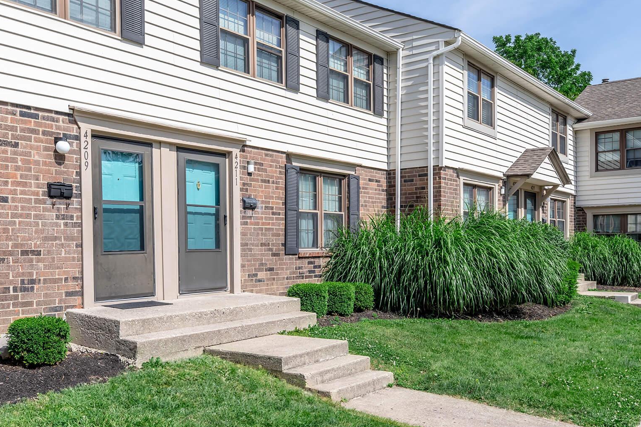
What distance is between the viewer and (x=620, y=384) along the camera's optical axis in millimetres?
5726

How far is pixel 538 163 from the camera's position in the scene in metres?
14.0

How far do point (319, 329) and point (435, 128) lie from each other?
233 inches

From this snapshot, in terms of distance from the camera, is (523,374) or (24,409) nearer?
(24,409)

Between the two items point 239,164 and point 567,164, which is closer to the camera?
point 239,164

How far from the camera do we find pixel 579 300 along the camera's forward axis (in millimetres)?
12012

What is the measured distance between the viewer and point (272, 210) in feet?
30.5

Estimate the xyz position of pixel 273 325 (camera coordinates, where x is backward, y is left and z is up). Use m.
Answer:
(-6.82, 0.57, -1.37)

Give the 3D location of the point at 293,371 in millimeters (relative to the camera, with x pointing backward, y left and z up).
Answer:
(-5279, 254, -1499)

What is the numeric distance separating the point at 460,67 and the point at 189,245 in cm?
737

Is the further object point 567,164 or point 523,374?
point 567,164

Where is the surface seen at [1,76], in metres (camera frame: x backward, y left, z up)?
(-6.08, 3.39, 1.45)

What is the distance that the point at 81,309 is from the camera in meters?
6.42

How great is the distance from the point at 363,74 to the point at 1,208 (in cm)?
765

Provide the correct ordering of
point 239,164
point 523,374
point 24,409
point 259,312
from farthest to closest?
point 239,164, point 259,312, point 523,374, point 24,409

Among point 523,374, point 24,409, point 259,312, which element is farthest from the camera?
point 259,312

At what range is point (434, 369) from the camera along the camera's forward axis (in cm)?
610

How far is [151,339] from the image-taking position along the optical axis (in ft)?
17.6

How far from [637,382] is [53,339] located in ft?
19.1

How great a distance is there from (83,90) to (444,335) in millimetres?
5566

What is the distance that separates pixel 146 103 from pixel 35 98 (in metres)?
1.46

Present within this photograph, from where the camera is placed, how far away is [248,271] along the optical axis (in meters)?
8.79

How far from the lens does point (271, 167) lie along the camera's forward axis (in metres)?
9.32
